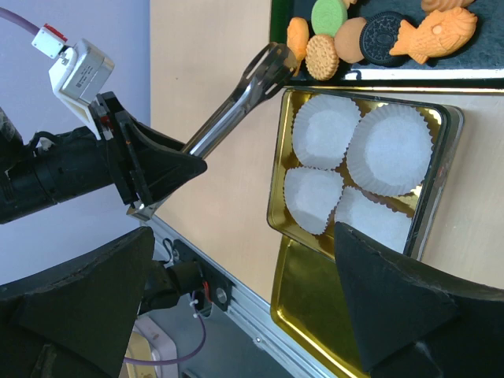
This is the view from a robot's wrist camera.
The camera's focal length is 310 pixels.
**Question:** If the image centre were the origin and the x-axis pointed left, would the green cookie's x value be positive or negative?
**Answer:** negative

**Question:** To put the green cookie at the image centre by turning the camera, should the camera turn right or left?
**Answer:** right

